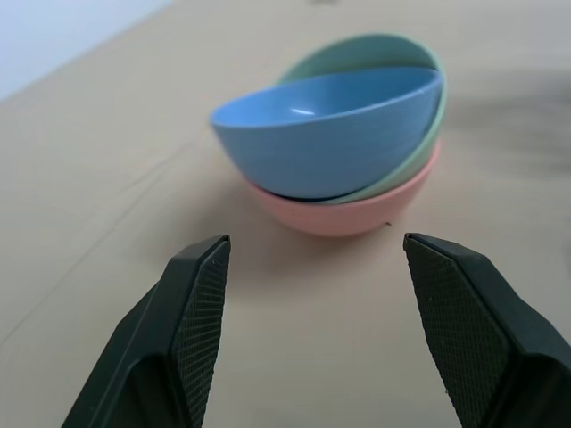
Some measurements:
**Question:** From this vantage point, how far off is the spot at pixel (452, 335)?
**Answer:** Approx. 7.4 cm.

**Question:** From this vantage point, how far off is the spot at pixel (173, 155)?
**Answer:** Approx. 36.4 cm.

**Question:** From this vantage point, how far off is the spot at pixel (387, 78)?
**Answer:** Approx. 24.1 cm.

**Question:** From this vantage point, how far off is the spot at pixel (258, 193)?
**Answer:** Approx. 22.3 cm.

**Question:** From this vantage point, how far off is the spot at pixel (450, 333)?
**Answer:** Approx. 7.6 cm.

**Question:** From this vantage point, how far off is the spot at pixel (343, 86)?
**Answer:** Approx. 26.3 cm.

